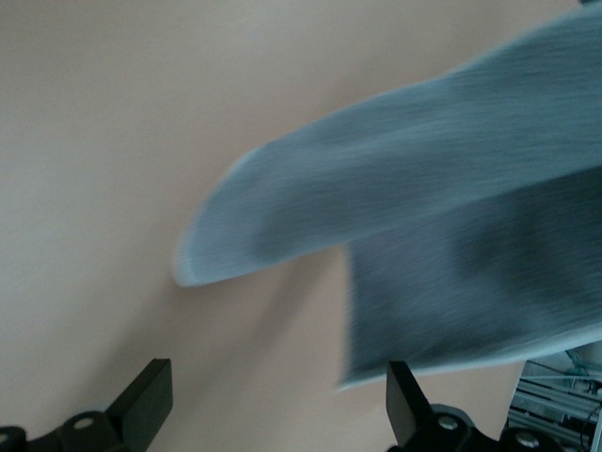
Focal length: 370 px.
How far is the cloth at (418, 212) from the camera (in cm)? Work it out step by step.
Physical size ≈ 20.6 cm
Opposite edges: (370, 99), (483, 363)
Apparent size = sqrt((483 - 370)^2 + (363 - 99)^2) = 287 px
Distance = focal length * physical size / apparent size = 370 * 20.6 / 287 = 26.6 cm
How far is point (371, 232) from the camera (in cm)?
26.0
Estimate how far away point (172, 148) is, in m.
0.413
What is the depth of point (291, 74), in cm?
50.2
